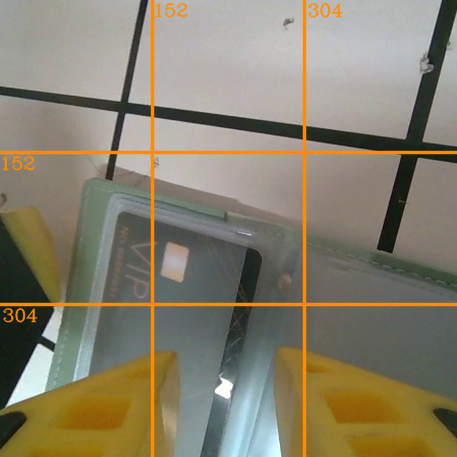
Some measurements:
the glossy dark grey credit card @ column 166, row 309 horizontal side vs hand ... Left
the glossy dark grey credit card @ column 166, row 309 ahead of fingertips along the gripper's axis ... 4.0 cm
